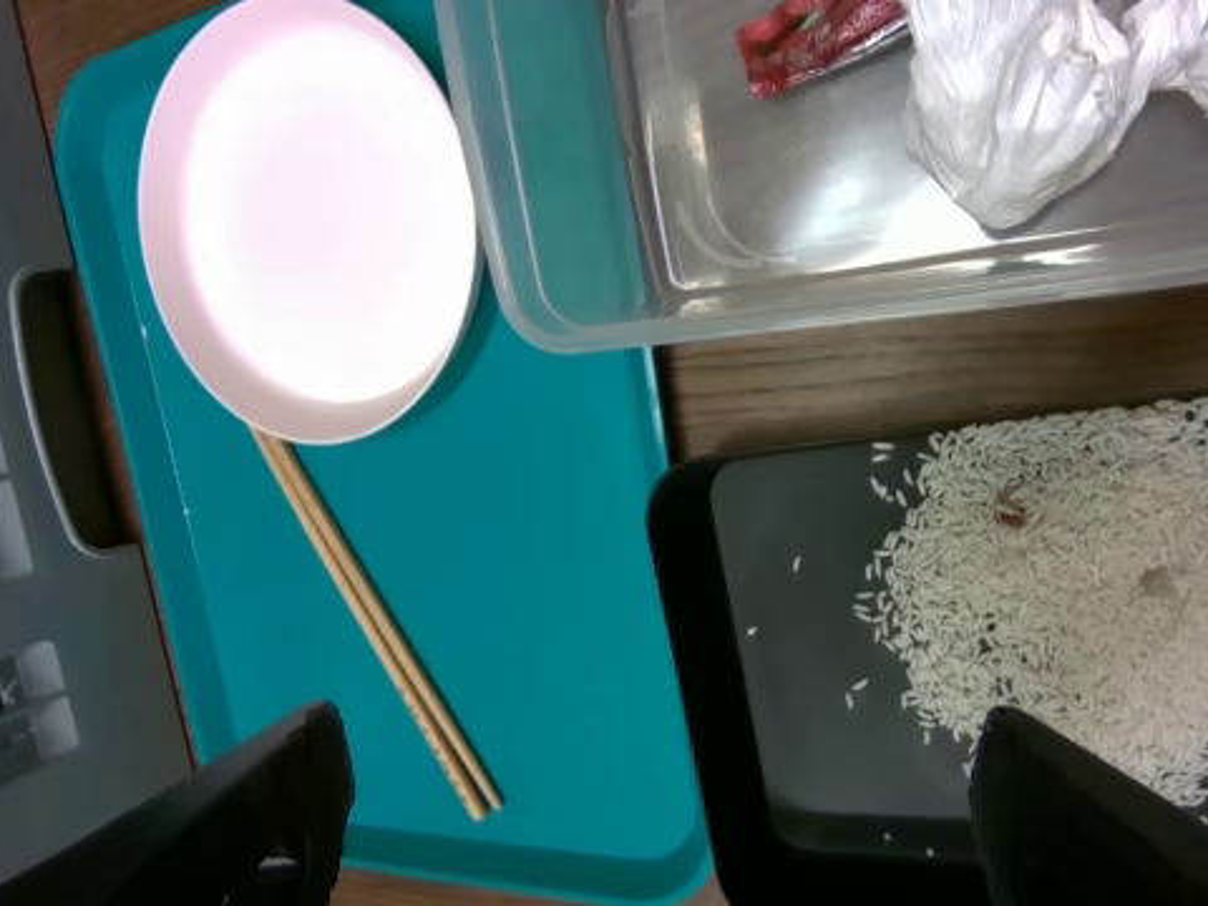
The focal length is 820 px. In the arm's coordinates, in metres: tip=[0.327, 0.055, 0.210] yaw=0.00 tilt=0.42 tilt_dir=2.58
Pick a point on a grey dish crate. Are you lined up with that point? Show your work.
Grey dish crate: pixel (18, 700)
Spot straight below the gripper: (872, 432)
Offset right in the image: about -0.395 m
Offset up in the image: about -0.154 m
Image right, in the arm's axes = (cos(yaw), sin(yaw)) = (cos(0.00), sin(0.00)) = (1.000, 0.000)
Image up, in the arm's axes = (-sin(yaw), cos(yaw)) = (0.000, 1.000)
Move = offset right * image right + offset up * image up = -0.395 * (1.000, 0.000) + (-0.154) * (0.000, 1.000) = (-0.395, -0.154) m
New position = tip + move = (0.327, 0.055) + (-0.395, -0.154) = (-0.068, -0.099) m
Length of the move = sqrt((-0.395)^2 + (-0.154)^2) = 0.424 m
Lined up (within 0.02 m)? 0.424 >= 0.02, so no
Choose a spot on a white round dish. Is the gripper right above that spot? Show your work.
White round dish: pixel (308, 240)
Spot straight below the gripper: (872, 432)
Offset right in the image: about -0.254 m
Offset up in the image: about 0.069 m
Image right, in the arm's axes = (cos(yaw), sin(yaw)) = (cos(0.00), sin(0.00)) = (1.000, 0.000)
Image up, in the arm's axes = (-sin(yaw), cos(yaw)) = (0.000, 1.000)
Move = offset right * image right + offset up * image up = -0.254 * (1.000, 0.000) + 0.069 * (0.000, 1.000) = (-0.254, 0.069) m
New position = tip + move = (0.327, 0.055) + (-0.254, 0.069) = (0.073, 0.124) m
Length of the move = sqrt((-0.254)^2 + 0.069^2) = 0.263 m
Lined up (within 0.02 m)? 0.263 >= 0.02, so no
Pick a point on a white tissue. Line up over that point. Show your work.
White tissue: pixel (1035, 76)
Spot straight below the gripper: (872, 432)
Offset right in the image: about 0.041 m
Offset up in the image: about 0.105 m
Image right, in the arm's axes = (cos(yaw), sin(yaw)) = (cos(0.00), sin(0.00)) = (1.000, 0.000)
Image up, in the arm's axes = (-sin(yaw), cos(yaw)) = (0.000, 1.000)
Move = offset right * image right + offset up * image up = 0.041 * (1.000, 0.000) + 0.105 * (0.000, 1.000) = (0.041, 0.105) m
New position = tip + move = (0.327, 0.055) + (0.041, 0.105) = (0.368, 0.160) m
Length of the move = sqrt(0.041^2 + 0.105^2) = 0.113 m
Lined up already (within 0.02 m)? 0.113 >= 0.02, so no
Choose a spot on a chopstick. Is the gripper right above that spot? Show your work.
Chopstick: pixel (459, 763)
Spot straight below the gripper: (872, 432)
Offset right in the image: about -0.181 m
Offset up in the image: about -0.174 m
Image right, in the arm's axes = (cos(yaw), sin(yaw)) = (cos(0.00), sin(0.00)) = (1.000, 0.000)
Image up, in the arm's axes = (-sin(yaw), cos(yaw)) = (0.000, 1.000)
Move = offset right * image right + offset up * image up = -0.181 * (1.000, 0.000) + (-0.174) * (0.000, 1.000) = (-0.181, -0.174) m
New position = tip + move = (0.327, 0.055) + (-0.181, -0.174) = (0.146, -0.119) m
Length of the move = sqrt((-0.181)^2 + (-0.174)^2) = 0.251 m
Lined up (within 0.02 m)? 0.251 >= 0.02, so no
